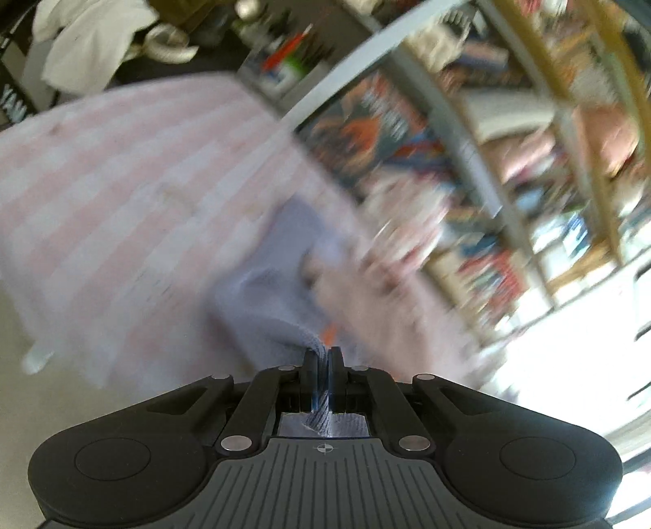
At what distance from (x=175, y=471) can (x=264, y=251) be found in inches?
12.28

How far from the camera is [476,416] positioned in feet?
0.215

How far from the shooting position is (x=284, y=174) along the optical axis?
0.491 metres

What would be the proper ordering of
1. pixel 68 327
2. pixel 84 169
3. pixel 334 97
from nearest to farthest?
pixel 68 327
pixel 84 169
pixel 334 97

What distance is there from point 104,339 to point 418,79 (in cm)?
78.8

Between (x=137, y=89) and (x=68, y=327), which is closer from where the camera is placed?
(x=68, y=327)

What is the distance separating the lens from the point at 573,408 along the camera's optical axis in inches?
49.35

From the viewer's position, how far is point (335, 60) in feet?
2.202

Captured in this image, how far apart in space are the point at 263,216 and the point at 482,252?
69.6 cm

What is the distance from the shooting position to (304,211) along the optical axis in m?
0.447

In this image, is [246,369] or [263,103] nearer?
[246,369]

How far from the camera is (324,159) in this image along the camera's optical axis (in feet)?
1.984

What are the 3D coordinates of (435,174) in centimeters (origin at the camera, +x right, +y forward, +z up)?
(27.8, 71.0, 27.1)

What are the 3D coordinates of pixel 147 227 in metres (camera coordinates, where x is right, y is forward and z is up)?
(-0.165, 0.244, 0.049)

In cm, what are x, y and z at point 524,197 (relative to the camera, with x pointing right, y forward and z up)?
(49.2, 62.2, 20.9)

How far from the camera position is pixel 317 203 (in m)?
0.526

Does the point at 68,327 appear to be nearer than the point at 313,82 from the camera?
Yes

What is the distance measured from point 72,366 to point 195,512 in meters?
0.183

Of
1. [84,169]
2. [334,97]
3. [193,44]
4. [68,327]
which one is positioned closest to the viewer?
[68,327]

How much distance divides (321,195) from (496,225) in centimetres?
62.8

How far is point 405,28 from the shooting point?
43.8cm

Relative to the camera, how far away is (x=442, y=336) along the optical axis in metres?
0.706

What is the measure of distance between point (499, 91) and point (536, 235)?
382mm
